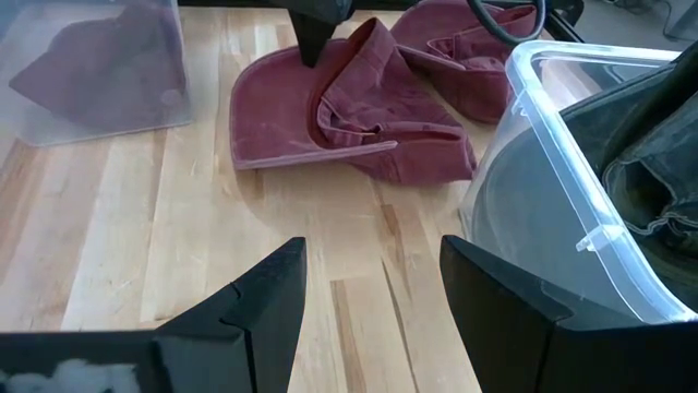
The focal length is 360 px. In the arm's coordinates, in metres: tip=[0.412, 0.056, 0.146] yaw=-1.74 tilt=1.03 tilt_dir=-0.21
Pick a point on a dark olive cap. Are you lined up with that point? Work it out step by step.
Dark olive cap: at (645, 142)
Going straight down, the gripper lands at: (347, 374)
Gap right in the picture ≈ 0.190 m
Gap up in the picture ≈ 0.119 m
Picture right, in the arm's axes = (cos(yaw), sin(yaw)) = (cos(-1.74), sin(-1.74)) = (-0.168, -0.986)
Picture up, in the arm's axes = (-sin(yaw), cos(yaw)) = (0.986, -0.168)
Move = gap right × picture right + gap up × picture up = 0.190 × (-0.168, -0.986) + 0.119 × (0.986, -0.168) = (0.085, -0.207) m
Target = tip + move = (0.412, 0.056) + (0.085, -0.207) = (0.497, -0.151) m
Distance to move = √(0.085² + (-0.207)²) = 0.224 m
Lined up (within 0.02 m)? 0.224 ≥ 0.02, so no
